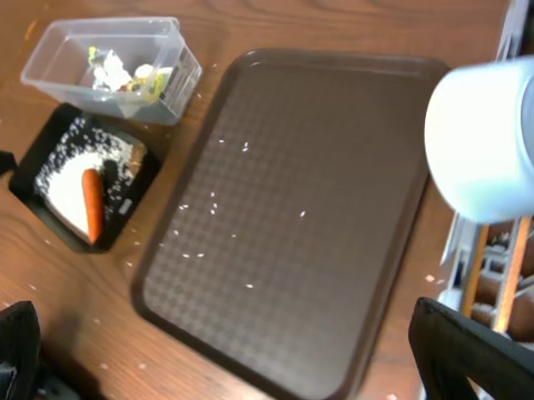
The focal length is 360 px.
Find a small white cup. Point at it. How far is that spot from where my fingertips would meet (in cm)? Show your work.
Where the fingertips would meet: at (225, 330), depth ≈ 9.5 cm
Small white cup: at (505, 116), depth ≈ 21.2 cm
Ahead = object depth − fingertip depth = 21.2 − 9.5 = 11.7 cm
Right of the fingertips ≈ 16.6 cm
Down from the fingertips ≈ -8.4 cm
Straight-line distance = √(ahead² + right² + down²) = √(11.7² + 16.6² + (-8.4)²) = 22.0 cm
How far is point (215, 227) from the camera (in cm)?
46.3
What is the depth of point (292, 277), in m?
0.399
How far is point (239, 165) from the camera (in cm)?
48.0
